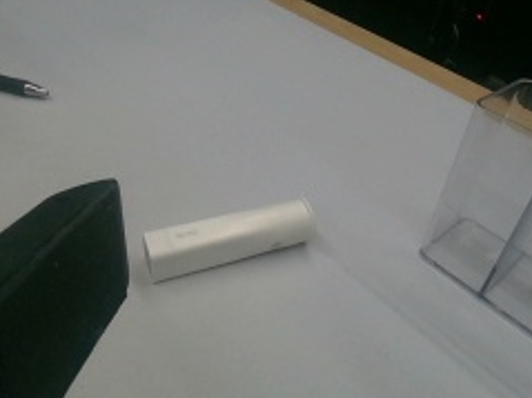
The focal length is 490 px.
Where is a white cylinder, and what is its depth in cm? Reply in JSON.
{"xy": [205, 243], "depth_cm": 24.2}
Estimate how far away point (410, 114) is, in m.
0.431
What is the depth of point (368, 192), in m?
0.327
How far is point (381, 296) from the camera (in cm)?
25.4
